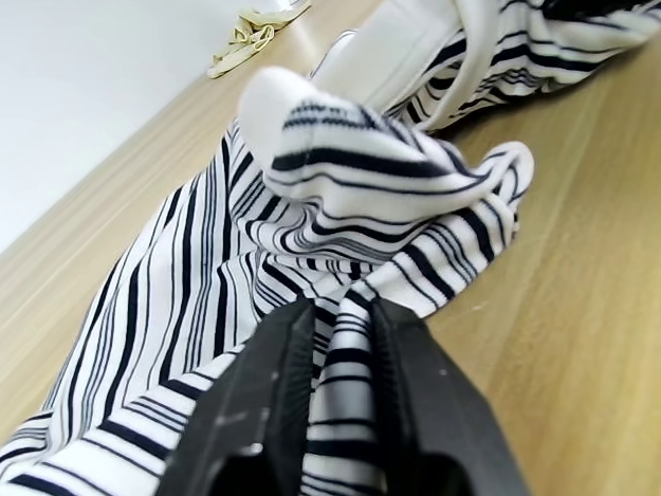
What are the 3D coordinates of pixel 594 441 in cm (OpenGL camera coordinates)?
(6.2, -4.6, -7.1)

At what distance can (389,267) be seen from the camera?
101 mm

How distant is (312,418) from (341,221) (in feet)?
0.190

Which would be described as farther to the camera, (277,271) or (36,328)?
(36,328)

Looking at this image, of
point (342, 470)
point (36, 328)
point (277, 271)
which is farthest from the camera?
point (36, 328)

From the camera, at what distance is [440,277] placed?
0.330ft

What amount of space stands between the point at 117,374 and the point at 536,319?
0.172 metres

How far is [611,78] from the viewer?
0.138 meters

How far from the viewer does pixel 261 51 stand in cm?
58.8

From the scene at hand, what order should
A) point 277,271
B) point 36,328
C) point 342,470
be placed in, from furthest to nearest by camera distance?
point 36,328, point 277,271, point 342,470

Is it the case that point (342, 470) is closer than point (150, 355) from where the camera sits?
Yes

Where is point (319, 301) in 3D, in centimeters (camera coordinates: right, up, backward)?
(-0.3, -1.8, -10.5)

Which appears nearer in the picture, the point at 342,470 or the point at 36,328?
the point at 342,470

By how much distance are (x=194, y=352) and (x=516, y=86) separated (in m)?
0.179

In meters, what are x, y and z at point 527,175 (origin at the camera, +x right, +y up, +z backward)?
(0.068, 0.025, -0.110)

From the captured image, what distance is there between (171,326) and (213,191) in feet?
0.260

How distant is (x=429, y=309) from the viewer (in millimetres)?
100

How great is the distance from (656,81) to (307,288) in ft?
0.529

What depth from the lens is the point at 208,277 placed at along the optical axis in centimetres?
15.8

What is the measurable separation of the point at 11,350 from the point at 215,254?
23.9cm

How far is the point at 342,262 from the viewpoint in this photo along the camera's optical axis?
0.116 meters

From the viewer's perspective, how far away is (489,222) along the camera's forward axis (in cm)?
9.9

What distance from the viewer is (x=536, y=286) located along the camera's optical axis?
0.325 feet
